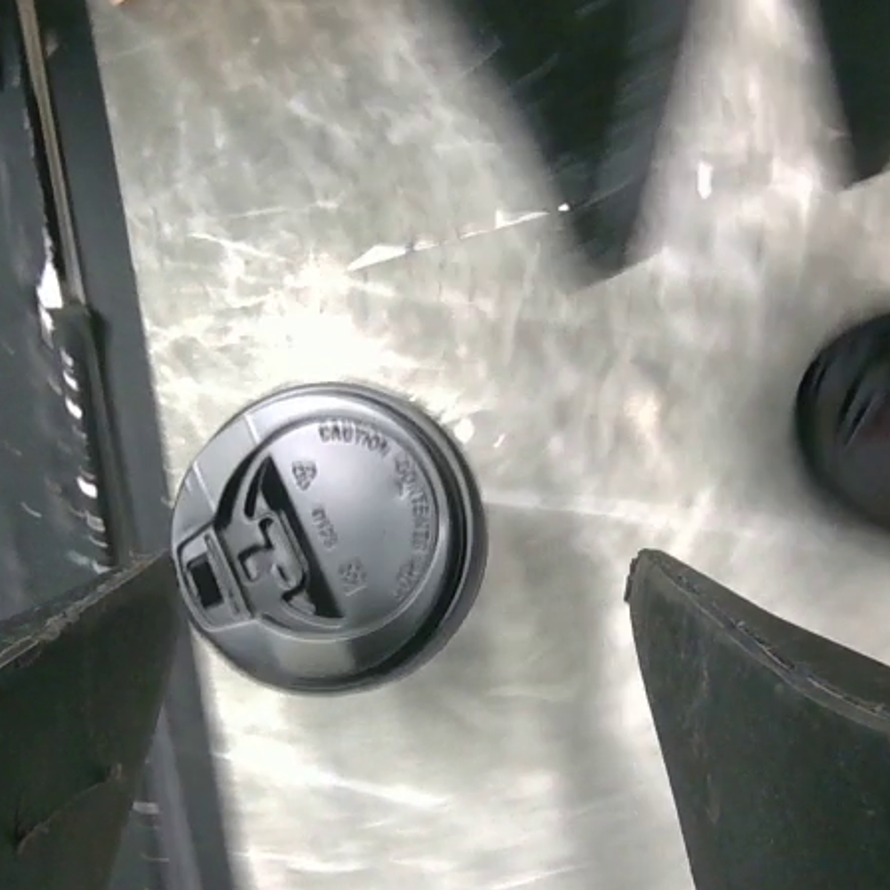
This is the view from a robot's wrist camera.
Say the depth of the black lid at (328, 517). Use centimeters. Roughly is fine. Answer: Looks like 21 cm.
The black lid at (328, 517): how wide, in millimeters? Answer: Close to 86 mm.
